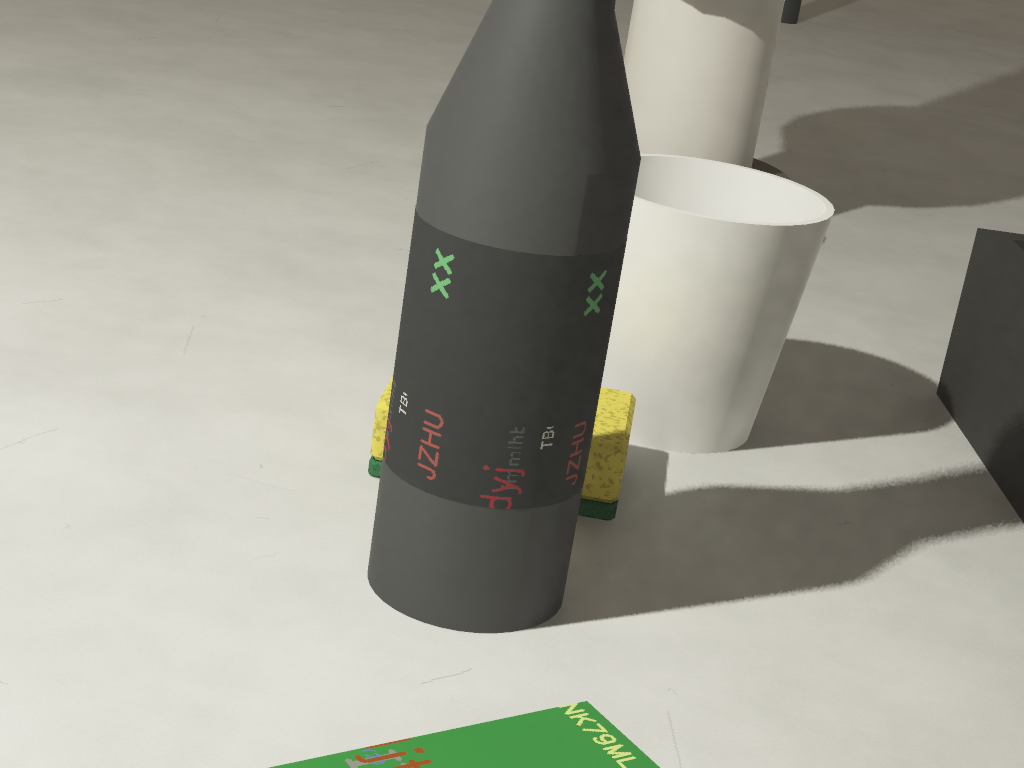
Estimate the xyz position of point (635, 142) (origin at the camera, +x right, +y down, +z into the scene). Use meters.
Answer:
(0.034, -0.066, 0.488)

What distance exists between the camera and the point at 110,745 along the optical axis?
17.19 inches

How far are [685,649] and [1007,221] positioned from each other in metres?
0.647

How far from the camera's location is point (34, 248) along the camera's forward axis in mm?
776

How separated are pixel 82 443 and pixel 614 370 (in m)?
0.195

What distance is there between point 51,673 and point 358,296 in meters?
0.341

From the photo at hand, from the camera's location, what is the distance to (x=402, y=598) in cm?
51.9

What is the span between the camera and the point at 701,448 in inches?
26.31

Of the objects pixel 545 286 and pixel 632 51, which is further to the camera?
pixel 632 51

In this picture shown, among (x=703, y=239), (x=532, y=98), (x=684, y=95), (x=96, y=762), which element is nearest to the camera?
(x=96, y=762)

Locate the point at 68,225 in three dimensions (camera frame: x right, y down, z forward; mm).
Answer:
(-202, -72, 813)

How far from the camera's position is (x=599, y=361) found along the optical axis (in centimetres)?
50.4

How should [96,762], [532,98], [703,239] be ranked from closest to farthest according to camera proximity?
[96,762]
[532,98]
[703,239]

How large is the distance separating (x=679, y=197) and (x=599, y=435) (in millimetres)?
146

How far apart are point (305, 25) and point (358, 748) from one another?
980 millimetres

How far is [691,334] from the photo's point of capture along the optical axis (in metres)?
0.644

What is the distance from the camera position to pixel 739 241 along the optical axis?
0.626m

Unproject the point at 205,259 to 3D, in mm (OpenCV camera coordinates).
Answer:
(-137, -55, 797)

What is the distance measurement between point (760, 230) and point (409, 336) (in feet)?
0.573

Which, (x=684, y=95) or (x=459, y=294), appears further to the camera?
(x=684, y=95)

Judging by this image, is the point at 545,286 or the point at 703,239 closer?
the point at 545,286

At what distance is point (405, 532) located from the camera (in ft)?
1.683

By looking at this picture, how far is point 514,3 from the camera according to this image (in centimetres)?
47.0
